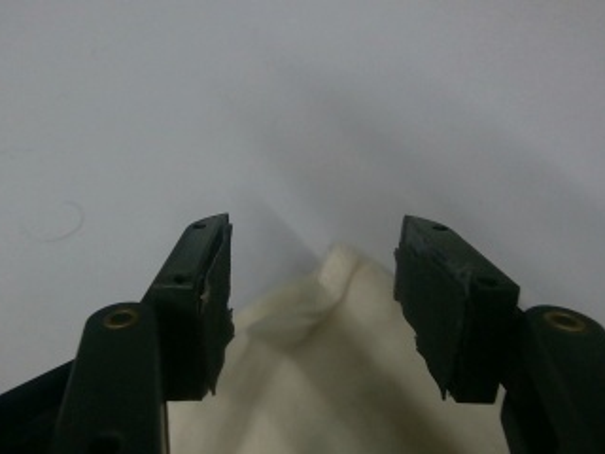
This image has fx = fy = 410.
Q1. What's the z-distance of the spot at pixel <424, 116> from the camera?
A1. 15.6cm.

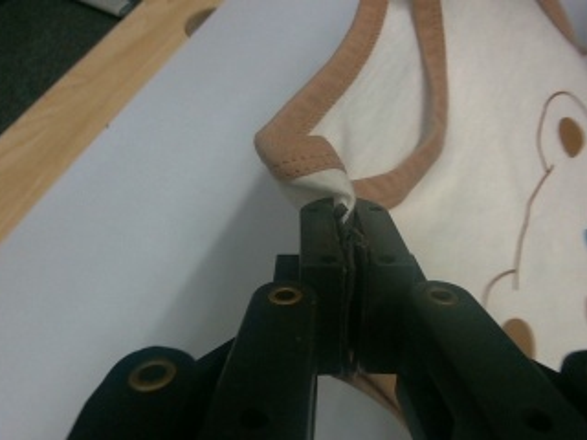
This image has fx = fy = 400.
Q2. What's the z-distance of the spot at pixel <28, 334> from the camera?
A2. 23.3cm.

